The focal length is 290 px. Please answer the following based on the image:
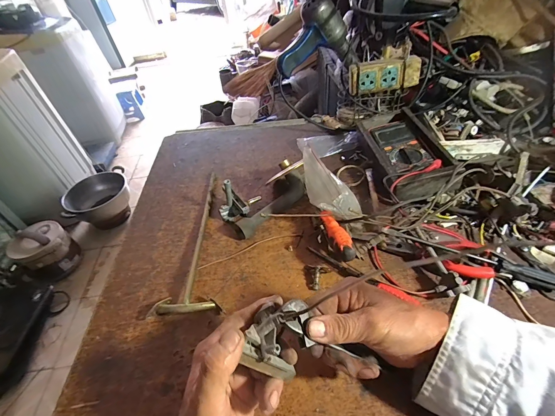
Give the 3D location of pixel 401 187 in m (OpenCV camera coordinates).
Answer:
(0.194, -0.032, 0.464)

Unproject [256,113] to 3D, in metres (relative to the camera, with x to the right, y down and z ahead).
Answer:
(-0.151, -0.666, 2.081)

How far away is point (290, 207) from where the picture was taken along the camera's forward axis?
501mm

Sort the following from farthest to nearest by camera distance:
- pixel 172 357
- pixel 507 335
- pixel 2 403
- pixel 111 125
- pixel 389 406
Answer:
pixel 111 125, pixel 2 403, pixel 172 357, pixel 389 406, pixel 507 335

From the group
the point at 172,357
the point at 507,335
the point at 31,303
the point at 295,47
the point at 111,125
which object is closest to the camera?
the point at 507,335

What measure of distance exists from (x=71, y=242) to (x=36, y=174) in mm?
394

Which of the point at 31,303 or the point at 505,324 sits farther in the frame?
the point at 31,303

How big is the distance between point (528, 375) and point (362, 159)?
424 millimetres

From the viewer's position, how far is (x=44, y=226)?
1.392 metres

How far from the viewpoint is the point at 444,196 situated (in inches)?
18.84

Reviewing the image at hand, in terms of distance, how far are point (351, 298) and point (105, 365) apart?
28.9cm

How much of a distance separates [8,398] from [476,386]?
1502mm

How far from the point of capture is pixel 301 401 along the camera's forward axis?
0.999 feet

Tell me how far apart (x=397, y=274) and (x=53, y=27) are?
2.664 metres

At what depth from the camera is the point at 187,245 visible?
0.454 m

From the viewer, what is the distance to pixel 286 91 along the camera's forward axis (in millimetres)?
2017

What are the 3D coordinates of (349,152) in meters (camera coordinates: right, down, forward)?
(0.150, -0.115, 0.611)

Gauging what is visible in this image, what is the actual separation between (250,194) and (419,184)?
0.921ft

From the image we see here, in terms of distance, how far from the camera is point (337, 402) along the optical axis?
0.993 ft

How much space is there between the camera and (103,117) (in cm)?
213.8

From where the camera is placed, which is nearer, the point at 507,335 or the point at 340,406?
the point at 507,335

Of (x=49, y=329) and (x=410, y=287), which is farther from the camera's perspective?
(x=49, y=329)

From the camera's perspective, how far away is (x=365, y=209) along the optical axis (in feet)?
1.654
